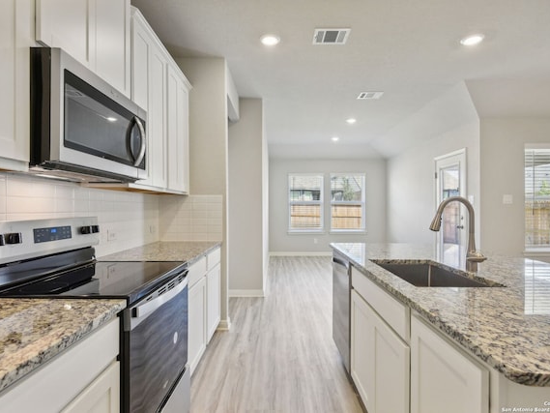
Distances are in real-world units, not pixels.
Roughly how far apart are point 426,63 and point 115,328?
3526 mm

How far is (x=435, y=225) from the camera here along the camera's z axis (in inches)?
67.1

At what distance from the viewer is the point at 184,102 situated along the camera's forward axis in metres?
2.85

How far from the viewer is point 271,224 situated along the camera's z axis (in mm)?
7879

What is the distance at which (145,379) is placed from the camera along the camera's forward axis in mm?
1234

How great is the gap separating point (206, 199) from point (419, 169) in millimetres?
4606

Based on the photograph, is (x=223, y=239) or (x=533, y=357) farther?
(x=223, y=239)

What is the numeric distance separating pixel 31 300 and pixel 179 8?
2.13 metres

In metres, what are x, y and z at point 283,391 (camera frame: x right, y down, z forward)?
(0.06, 1.22, 2.09)

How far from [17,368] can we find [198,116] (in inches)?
107

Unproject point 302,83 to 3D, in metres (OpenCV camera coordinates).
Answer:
(0.32, -1.46, 3.74)

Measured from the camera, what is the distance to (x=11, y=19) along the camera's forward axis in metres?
1.01

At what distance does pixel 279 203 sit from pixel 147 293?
21.8 ft

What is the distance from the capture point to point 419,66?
129 inches

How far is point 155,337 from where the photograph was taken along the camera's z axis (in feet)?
4.41

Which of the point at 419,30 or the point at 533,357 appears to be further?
the point at 419,30

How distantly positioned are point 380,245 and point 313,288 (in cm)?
235

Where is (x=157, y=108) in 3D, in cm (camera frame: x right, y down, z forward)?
(-84, -69, 224)

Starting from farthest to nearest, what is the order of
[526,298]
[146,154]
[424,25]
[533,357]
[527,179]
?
[527,179] → [424,25] → [146,154] → [526,298] → [533,357]

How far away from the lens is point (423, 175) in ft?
19.2

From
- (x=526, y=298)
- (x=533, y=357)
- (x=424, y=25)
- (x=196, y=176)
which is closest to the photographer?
(x=533, y=357)

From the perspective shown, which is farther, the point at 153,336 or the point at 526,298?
the point at 153,336

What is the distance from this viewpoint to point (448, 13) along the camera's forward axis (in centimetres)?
233
